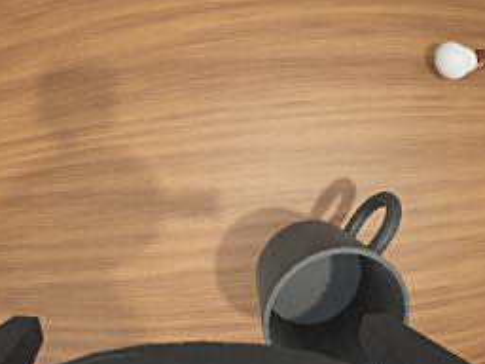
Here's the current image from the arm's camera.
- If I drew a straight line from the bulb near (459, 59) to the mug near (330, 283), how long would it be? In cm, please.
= 19.7
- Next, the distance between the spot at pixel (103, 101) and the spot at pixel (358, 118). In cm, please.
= 19.4
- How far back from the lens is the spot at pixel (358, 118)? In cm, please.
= 28.2
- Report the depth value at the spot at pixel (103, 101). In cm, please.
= 27.8
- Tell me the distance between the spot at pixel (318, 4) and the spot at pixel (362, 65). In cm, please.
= 5.7
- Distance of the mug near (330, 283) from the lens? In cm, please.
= 28.4
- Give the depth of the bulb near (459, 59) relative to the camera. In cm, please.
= 25.1
